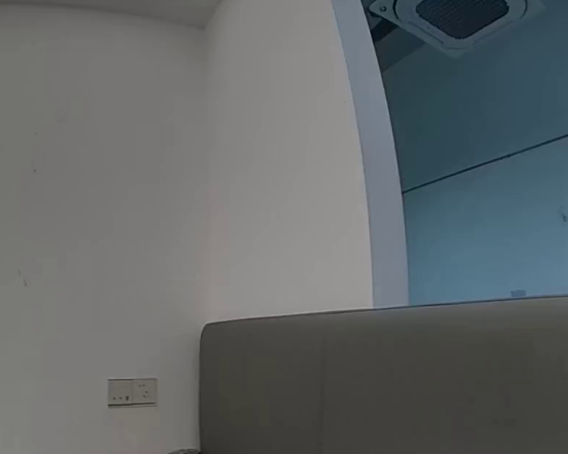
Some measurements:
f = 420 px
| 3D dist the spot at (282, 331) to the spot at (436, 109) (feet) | 19.3 |
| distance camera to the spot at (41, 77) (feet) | 4.6 |
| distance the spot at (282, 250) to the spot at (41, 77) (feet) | 3.8 |
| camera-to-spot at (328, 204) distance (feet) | 3.2 |
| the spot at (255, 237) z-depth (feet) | 4.2 |
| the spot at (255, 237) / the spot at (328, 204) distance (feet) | 1.2 |
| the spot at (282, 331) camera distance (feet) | 3.2 |
